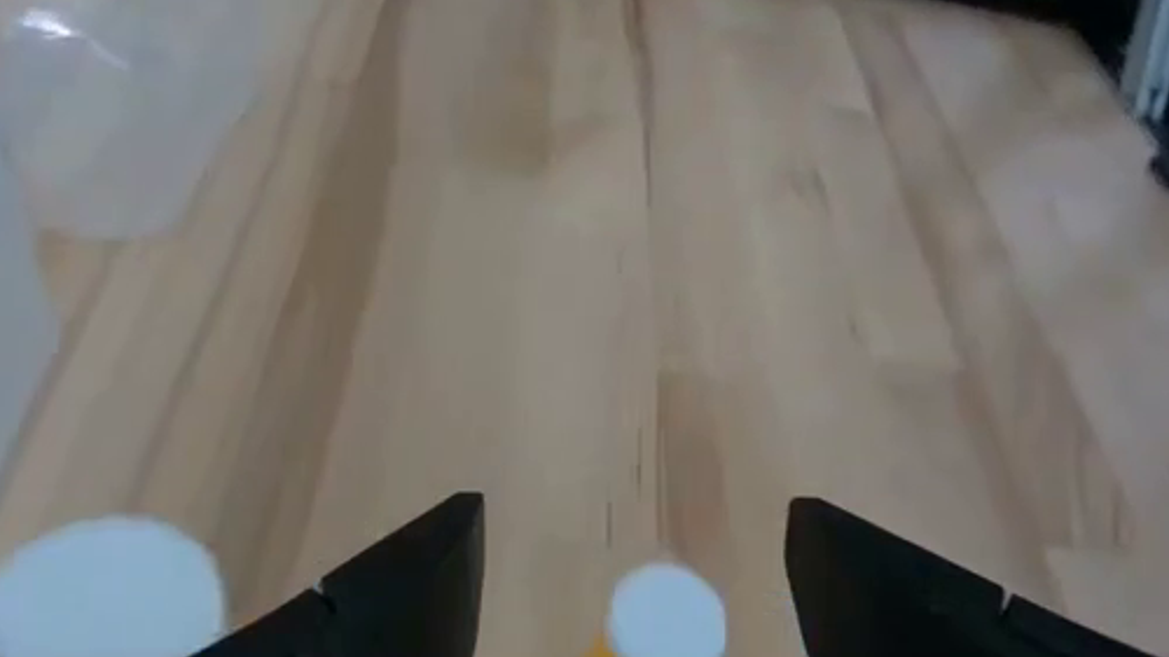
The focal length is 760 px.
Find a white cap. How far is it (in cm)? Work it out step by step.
Pixel: (665, 620)
Edges: (606, 625), (725, 625)
Span in pixels = 725 - 606 = 119 px
Real span: about 2.7 cm
Distance = focal length * real span / span in pixels = 760 * 2.7 / 119 = 17.2 cm
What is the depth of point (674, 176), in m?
0.36
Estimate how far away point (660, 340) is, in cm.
29.8
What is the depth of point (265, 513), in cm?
22.7
